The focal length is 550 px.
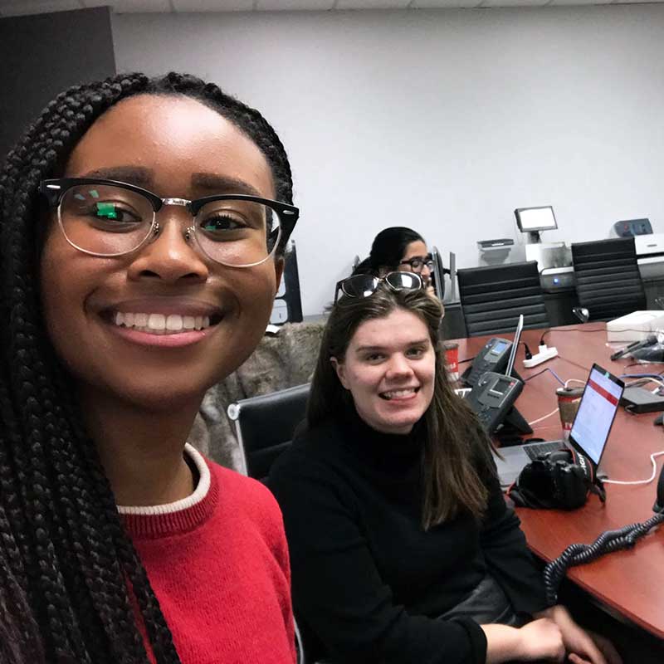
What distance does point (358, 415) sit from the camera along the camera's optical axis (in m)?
1.28

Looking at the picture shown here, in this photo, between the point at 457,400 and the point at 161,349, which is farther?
the point at 457,400

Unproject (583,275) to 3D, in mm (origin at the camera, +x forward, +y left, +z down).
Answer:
(4047, -1858, -419)

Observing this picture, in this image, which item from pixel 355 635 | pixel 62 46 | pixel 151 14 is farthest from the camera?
pixel 151 14

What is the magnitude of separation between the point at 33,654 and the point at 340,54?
4737 millimetres

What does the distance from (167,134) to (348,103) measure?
14.3 feet

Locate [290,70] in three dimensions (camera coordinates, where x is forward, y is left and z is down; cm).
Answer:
(436, 33, -207)

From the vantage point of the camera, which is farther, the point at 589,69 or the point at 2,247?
the point at 589,69

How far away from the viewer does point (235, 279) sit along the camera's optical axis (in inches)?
19.0

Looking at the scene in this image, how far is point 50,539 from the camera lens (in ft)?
1.37

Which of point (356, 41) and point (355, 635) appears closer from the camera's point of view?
point (355, 635)

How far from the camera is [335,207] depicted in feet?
14.8

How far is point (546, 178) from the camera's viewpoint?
4812mm

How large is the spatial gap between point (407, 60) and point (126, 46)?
7.26ft

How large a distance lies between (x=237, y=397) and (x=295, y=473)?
0.87 meters

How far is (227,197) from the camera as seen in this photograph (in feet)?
1.55

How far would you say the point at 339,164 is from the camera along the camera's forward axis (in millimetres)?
4496

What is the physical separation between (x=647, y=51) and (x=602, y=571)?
5367mm

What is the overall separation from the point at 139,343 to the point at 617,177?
5.41m

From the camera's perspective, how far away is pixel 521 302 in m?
3.71

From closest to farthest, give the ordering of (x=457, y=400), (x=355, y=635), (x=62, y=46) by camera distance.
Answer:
(x=355, y=635)
(x=457, y=400)
(x=62, y=46)

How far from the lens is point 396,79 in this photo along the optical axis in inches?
178

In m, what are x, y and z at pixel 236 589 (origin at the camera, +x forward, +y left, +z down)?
(0.56, 0.10, 0.26)
